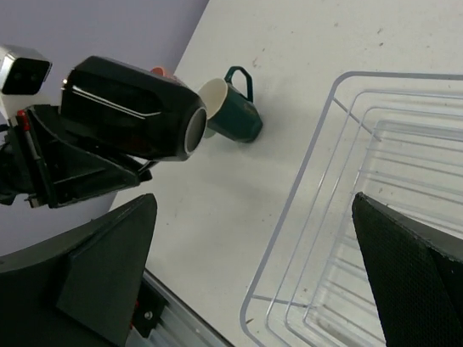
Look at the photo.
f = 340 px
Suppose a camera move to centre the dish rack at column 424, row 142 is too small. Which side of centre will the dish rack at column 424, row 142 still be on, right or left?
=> right
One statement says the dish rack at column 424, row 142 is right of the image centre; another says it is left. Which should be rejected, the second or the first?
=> the second
